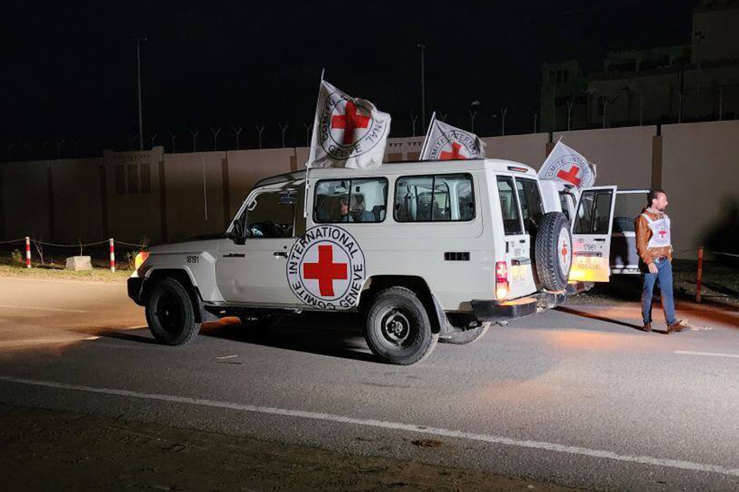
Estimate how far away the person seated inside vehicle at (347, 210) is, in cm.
783.2
